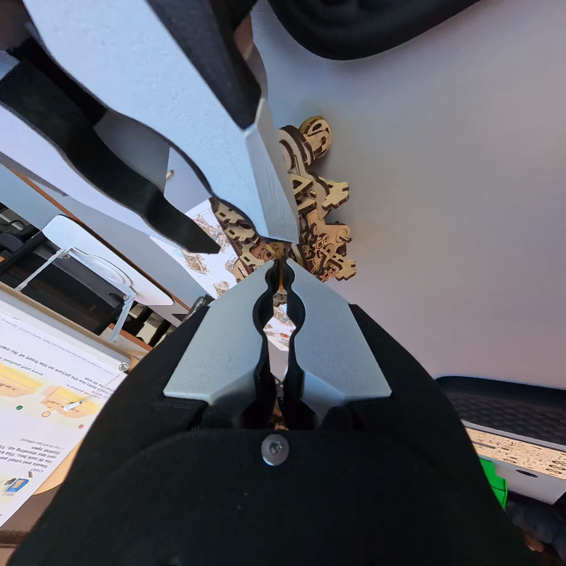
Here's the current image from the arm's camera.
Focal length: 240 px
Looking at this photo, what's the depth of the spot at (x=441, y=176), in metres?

0.138

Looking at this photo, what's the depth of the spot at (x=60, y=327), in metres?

0.331

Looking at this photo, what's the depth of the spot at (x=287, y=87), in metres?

0.132

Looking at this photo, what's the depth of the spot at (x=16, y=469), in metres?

0.341

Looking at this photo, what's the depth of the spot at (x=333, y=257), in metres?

0.149

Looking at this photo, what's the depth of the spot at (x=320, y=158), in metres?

0.155

